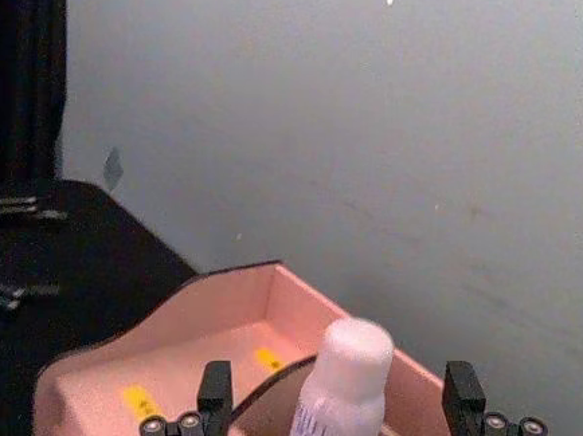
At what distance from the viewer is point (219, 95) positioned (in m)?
0.626

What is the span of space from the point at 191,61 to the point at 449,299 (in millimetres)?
435

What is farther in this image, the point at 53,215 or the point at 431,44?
the point at 53,215

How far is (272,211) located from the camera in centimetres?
57.7

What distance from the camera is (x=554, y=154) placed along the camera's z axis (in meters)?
0.347

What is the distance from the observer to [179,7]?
2.191ft

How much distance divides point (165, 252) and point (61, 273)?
0.141 m

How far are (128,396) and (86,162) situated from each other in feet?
2.247

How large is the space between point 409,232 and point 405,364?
0.133 m

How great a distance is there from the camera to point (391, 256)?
0.462 m

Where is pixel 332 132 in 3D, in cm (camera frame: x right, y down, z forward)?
(3.9, -8.1, 49.7)

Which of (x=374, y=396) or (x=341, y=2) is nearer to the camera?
(x=374, y=396)

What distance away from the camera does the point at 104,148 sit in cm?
87.8

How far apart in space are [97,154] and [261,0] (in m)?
0.475

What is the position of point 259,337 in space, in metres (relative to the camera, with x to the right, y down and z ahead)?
(-0.025, 0.097, 0.433)

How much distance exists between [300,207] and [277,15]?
0.197m

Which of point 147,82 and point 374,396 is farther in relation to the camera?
point 147,82

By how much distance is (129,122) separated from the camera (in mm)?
803

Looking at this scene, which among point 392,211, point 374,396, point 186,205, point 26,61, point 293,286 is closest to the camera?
point 374,396

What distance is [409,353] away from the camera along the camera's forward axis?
1.506 ft

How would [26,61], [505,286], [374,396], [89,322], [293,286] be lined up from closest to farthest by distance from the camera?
[374,396] < [505,286] < [293,286] < [89,322] < [26,61]

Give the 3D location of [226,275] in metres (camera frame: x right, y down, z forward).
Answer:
(-0.049, 0.044, 0.408)

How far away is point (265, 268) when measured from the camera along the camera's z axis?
1.419 ft
